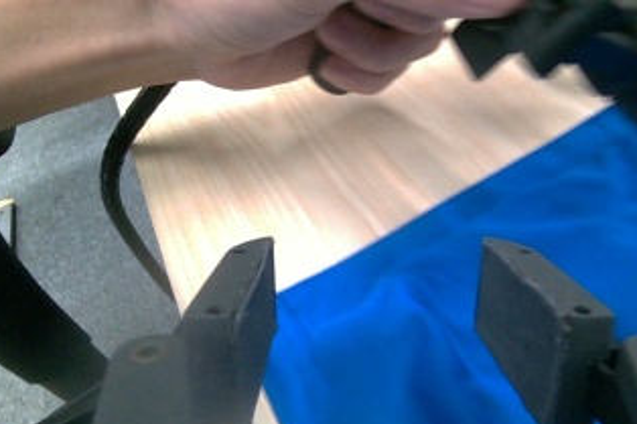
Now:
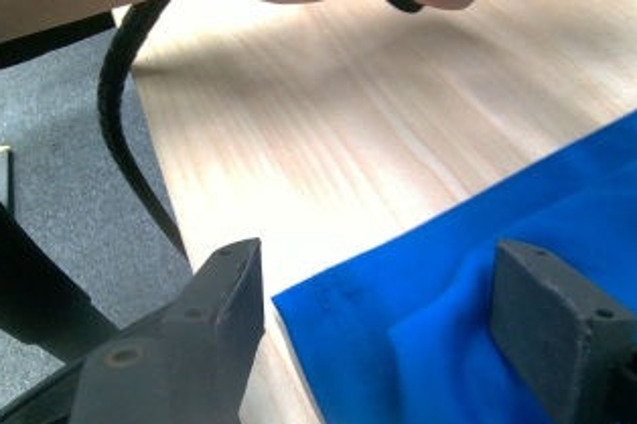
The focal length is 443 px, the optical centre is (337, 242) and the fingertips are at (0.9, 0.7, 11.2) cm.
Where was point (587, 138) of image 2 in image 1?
[480, 185]
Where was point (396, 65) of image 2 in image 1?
[342, 136]
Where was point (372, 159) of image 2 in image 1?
[317, 207]
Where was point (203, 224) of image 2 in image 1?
[187, 268]
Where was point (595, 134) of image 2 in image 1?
[488, 179]
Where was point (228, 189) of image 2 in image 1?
[205, 236]
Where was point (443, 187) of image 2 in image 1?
[368, 226]
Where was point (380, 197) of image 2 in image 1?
[321, 236]
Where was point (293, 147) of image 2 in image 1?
[256, 199]
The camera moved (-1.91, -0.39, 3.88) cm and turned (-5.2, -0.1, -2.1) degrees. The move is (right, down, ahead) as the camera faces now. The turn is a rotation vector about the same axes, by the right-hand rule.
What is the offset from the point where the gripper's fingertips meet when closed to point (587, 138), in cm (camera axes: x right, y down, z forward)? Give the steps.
Match in image 1: (480, 185)
Lens distortion: small
With the camera's turn undone = (480, 185) rotated by (5.2, 0.1, 2.1) degrees = (486, 149)
Parallax in x = 486 − 587 = -101 px
Pixels from centre = 486 − 337 = 149 px
Depth = (focal length × move right − pixels from centre × move ahead) / parallax = (443 × (-1.91) − 149 × 3.88) / (-101) = (-846.13 − 578.12) / (-101) = -1424.25 / (-101) = 14.1 cm
Right of the camera = (x − centre x) × depth / focal length = (587 − 337) × 14.1 / 443 = 8.0 cm
Down from the camera = (y − centre y) × depth / focal length = (138 − 242) × 14.1 / 443 = -3.3 cm
From the fingertips = (right, down, depth) − fingertips = (8.0, -3.3, 14.1) − (0.9, 0.7, 11.2) = (7.1, -4.0, 2.9) cm
Between the fingers? no
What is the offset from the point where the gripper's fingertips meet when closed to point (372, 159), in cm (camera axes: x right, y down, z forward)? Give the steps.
Match in image 1: (317, 207)
Lens distortion: small
With the camera's turn undone = (317, 207) rotated by (5.2, 0.1, 2.1) degrees = (320, 165)
Parallax in x = 320 − 372 = -52 px
Pixels from centre = 320 − 337 = -17 px
Depth = (focal length × move right − pixels from centre × move ahead) / parallax = (443 × (-1.91) − (-17) × 3.88) / (-52) = (-846.13 − (-65.96)) / (-52) = -780.17 / (-52) = 15.0 cm
Right of the camera = (x − centre x) × depth / focal length = (372 − 337) × 15.0 / 443 = 1.2 cm
Down from the camera = (y − centre y) × depth / focal length = (159 − 242) × 15.0 / 443 = -2.8 cm
From the fingertips = (right, down, depth) − fingertips = (1.2, -2.8, 15.0) − (0.9, 0.7, 11.2) = (0.3, -3.5, 3.8) cm
Between the fingers? no
